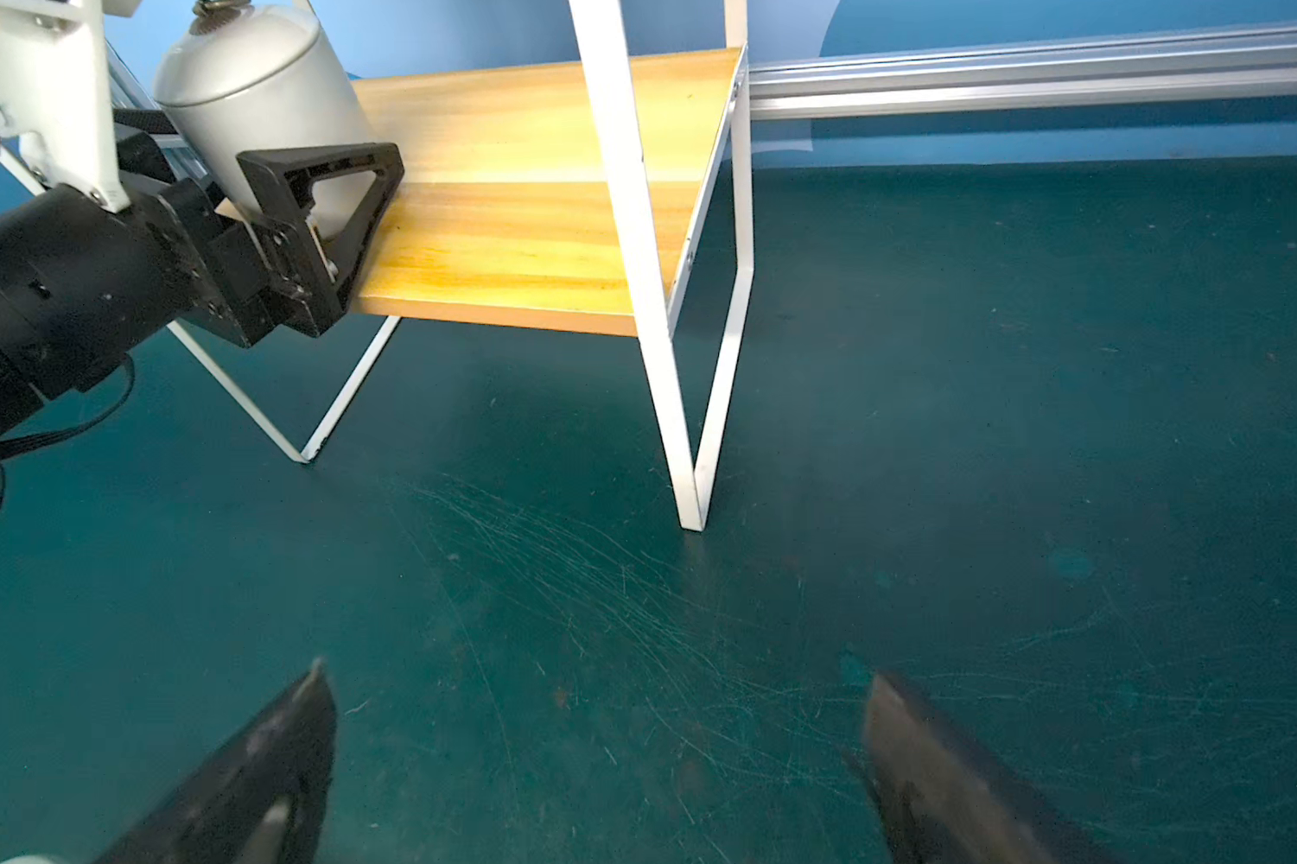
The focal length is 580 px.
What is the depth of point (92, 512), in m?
0.446
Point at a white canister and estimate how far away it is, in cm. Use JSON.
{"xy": [252, 86], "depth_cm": 24.3}
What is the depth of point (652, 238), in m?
0.190
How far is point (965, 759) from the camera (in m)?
0.077
